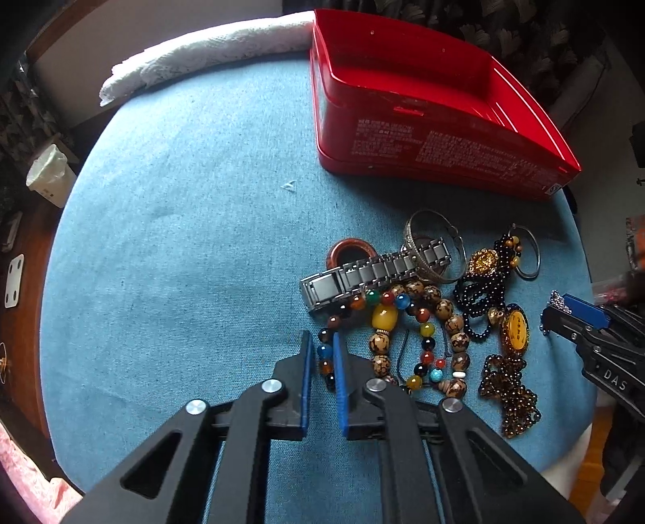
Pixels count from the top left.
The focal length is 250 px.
**Question:** Which of the point at (119, 267) or the point at (452, 92) is the shorter distance from the camera?
**Answer:** The point at (119, 267) is closer to the camera.

**Question:** i need the depth for the point at (317, 483)
**Answer:** It's roughly 9.9 cm from the lens.

**Question:** Please identify which of the point at (189, 413) and the point at (167, 115) is nearest the camera.
**Answer:** The point at (189, 413), I think.

**Question:** Looking at this photo, what's the depth of the point at (388, 72)?
**Answer:** Maybe 21.5 cm.

**Question:** Estimate the true distance between the point at (452, 92) and the point at (317, 483).
**Answer:** ~40.5 cm

**Question:** Report the depth value at the point at (133, 323).
**Answer:** Maybe 11.6 cm.

